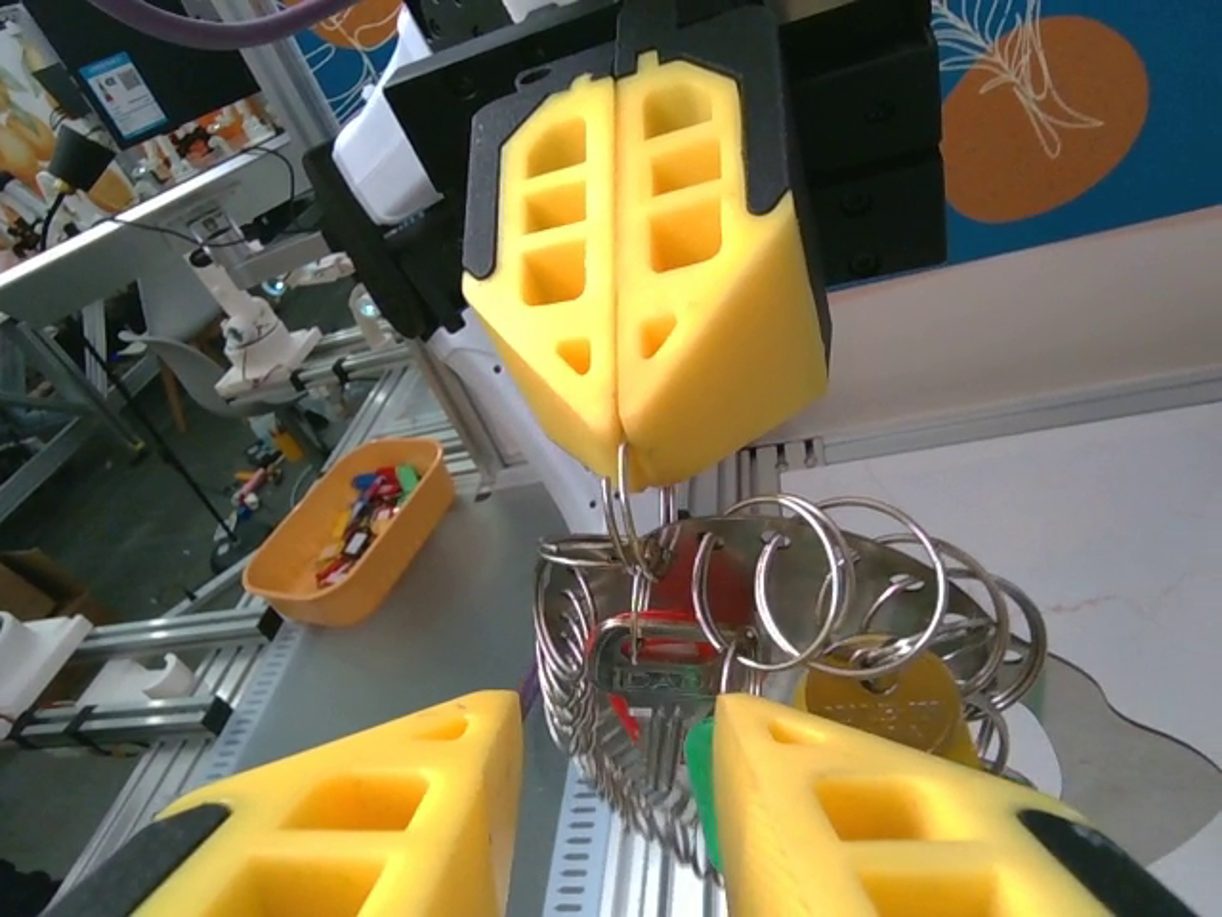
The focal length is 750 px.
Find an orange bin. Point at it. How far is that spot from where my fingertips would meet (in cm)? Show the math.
Where the fingertips would meet: at (618, 727), depth ~ 9.4 cm
Orange bin: at (277, 574), depth ~ 82.2 cm
Ahead = object depth - fingertip depth = 82.2 - 9.4 = 72.8 cm
Right of the fingertips ~ -36.4 cm
Down from the fingertips ~ 9.3 cm
Total distance = sqrt(ahead**2 + right**2 + down**2) = sqrt(72.8**2 + (-36.4)**2 + 9.3**2) = 81.9 cm
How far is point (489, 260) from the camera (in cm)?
11.2
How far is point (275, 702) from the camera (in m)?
0.729
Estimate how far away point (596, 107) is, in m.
0.116
